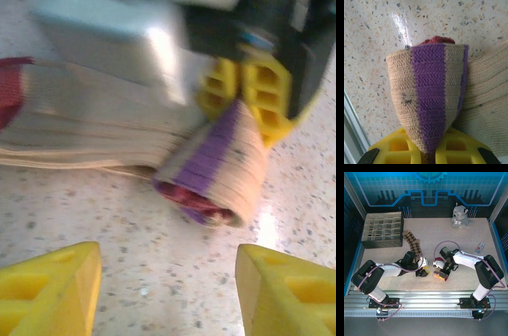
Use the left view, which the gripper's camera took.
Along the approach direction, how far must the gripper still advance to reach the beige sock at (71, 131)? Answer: Looks like 9.1 cm.
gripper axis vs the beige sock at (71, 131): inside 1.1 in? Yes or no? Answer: No.
